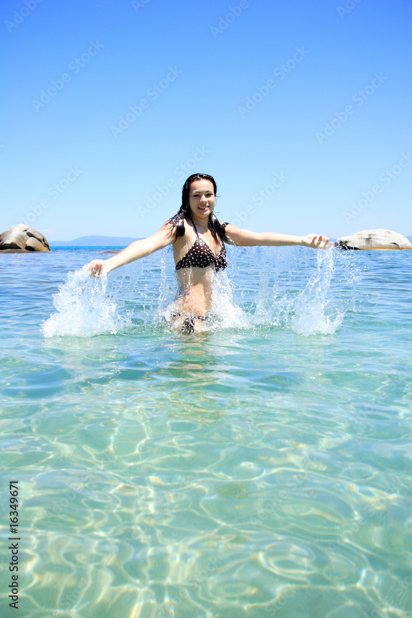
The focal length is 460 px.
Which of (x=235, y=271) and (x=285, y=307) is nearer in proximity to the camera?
(x=285, y=307)

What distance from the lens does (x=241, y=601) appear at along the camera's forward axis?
5.71 feet

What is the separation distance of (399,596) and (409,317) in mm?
5331

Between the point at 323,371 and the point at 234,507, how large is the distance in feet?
6.91

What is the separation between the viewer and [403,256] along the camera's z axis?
78.0ft

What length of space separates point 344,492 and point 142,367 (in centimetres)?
233

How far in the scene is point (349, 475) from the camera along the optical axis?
2.42 meters

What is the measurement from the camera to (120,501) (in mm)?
2221

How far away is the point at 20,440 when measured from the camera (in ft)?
9.14

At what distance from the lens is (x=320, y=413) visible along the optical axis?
3125 millimetres

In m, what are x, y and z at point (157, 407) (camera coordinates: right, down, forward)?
(-0.34, 0.69, 3.24)

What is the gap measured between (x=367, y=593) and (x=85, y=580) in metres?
1.09

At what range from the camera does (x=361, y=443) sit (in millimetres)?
2736

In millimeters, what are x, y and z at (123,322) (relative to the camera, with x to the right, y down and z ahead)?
(-1105, 187, 6211)

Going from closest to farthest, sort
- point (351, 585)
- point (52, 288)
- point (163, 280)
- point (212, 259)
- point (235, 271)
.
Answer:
1. point (351, 585)
2. point (212, 259)
3. point (163, 280)
4. point (52, 288)
5. point (235, 271)

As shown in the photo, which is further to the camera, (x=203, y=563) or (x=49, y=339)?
(x=49, y=339)

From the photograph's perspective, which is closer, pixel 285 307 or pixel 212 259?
pixel 212 259

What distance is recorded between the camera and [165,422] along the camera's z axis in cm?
300

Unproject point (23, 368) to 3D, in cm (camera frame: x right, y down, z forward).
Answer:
(-167, 55, 422)

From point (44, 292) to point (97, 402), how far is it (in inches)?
281

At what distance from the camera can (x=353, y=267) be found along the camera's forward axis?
1675 centimetres

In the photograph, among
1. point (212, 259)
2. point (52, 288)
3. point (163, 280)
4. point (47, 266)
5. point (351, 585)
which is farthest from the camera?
point (47, 266)

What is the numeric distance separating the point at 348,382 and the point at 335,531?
187cm
